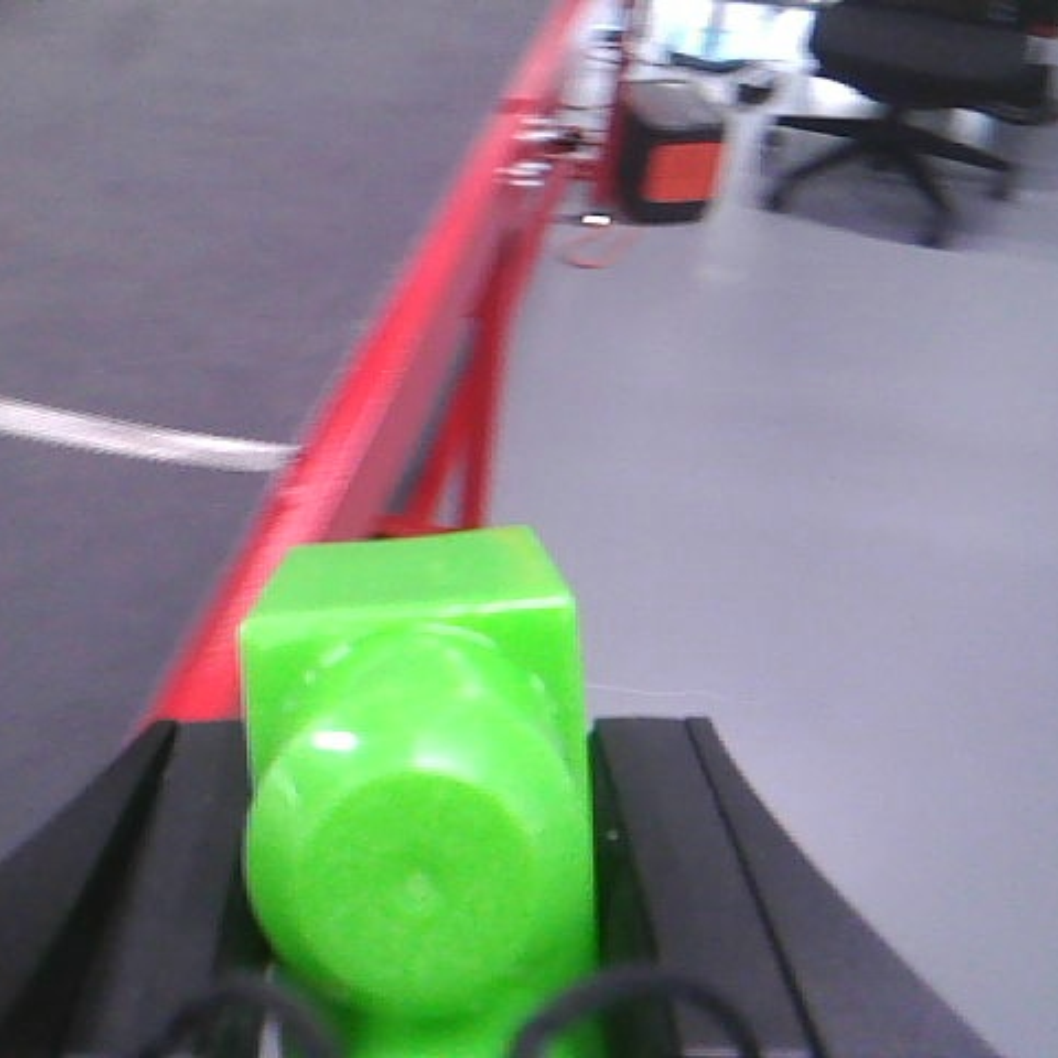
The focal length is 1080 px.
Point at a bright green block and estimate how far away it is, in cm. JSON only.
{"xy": [413, 818], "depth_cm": 8.8}
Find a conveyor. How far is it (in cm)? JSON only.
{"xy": [1, 265], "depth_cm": 84.4}
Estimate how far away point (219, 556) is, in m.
0.588
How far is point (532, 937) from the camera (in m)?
0.091
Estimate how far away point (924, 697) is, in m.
1.565
